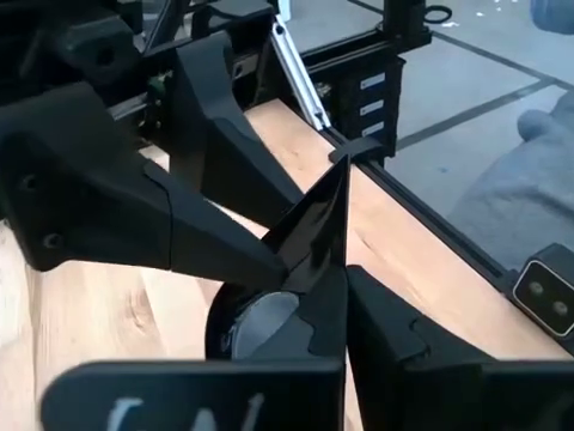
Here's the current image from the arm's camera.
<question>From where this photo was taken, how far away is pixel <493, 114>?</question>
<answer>190.1cm</answer>
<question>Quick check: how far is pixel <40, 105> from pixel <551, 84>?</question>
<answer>256.3cm</answer>
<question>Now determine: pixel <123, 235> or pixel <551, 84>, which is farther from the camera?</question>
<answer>Pixel <551, 84></answer>
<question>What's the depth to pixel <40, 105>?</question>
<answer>9.7cm</answer>
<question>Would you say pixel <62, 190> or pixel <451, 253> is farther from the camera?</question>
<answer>Pixel <451, 253></answer>
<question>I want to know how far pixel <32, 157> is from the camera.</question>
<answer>9.8cm</answer>
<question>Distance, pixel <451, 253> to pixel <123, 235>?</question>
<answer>27.6cm</answer>
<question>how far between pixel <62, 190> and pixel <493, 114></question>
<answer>216.8cm</answer>
